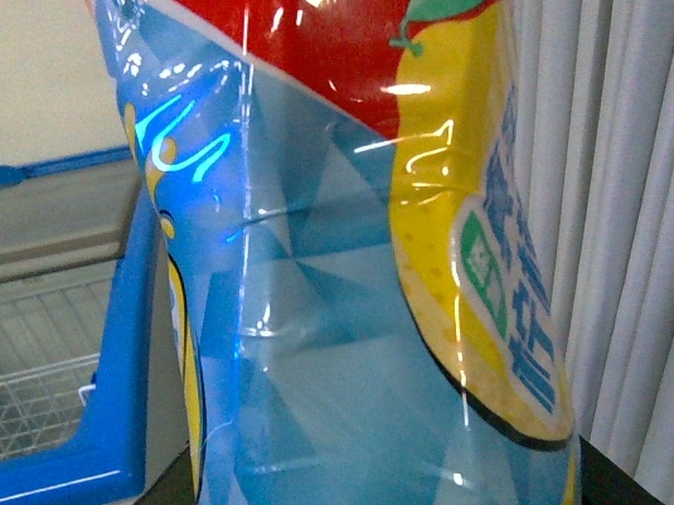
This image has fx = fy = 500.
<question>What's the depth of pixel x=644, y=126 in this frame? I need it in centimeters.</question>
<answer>37.3cm</answer>
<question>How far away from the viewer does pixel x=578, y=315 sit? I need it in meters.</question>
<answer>0.489m</answer>
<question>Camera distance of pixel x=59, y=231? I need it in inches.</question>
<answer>25.1in</answer>
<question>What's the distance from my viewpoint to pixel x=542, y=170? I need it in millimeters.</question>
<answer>496mm</answer>
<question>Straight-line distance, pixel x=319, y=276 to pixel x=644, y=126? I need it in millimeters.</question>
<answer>398mm</answer>
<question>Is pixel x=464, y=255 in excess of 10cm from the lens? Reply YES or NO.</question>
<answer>NO</answer>
